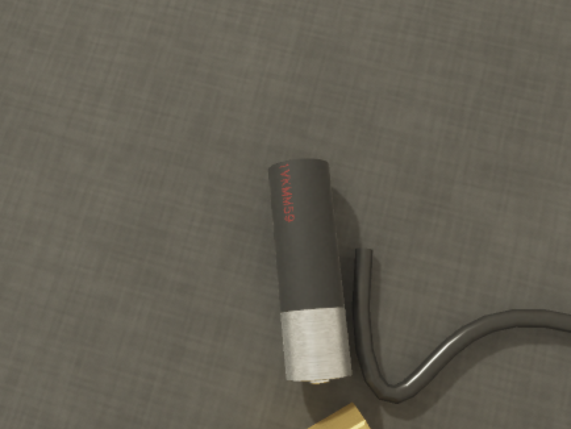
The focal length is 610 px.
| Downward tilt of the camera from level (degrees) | 80 |
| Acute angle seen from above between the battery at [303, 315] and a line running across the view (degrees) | 85 |
